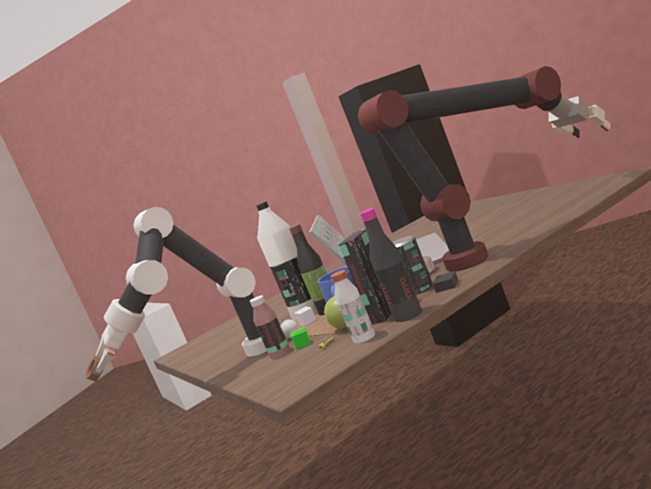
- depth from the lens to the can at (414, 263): 1.29 meters.
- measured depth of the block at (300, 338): 1.26 meters.
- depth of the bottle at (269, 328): 1.26 meters.
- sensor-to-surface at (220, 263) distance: 1.31 meters.
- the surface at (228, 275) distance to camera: 1.31 meters.
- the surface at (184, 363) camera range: 1.54 meters.
